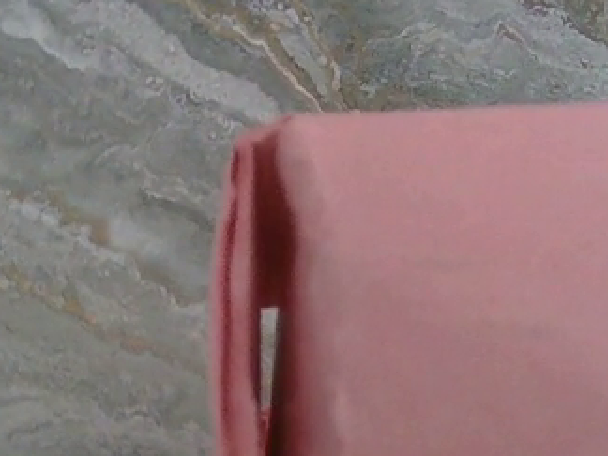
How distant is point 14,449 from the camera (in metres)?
0.154

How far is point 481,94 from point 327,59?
0.053m

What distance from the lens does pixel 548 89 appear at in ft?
0.822

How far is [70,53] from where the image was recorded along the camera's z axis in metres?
0.186

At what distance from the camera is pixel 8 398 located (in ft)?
0.512

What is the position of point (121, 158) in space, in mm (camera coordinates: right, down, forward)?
(-46, -17, 184)

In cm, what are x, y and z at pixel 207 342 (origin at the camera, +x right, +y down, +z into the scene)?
(-2.4, 2.8, 17.9)

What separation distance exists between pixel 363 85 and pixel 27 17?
9.5cm

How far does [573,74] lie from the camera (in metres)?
0.257

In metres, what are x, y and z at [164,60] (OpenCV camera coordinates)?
(-0.037, -0.044, 0.196)

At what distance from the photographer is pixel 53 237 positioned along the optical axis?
171 millimetres

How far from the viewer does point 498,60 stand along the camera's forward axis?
0.803ft

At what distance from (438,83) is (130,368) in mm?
129

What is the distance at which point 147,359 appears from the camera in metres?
0.171

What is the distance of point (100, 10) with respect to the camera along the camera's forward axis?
0.634ft

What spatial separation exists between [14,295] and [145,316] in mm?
31
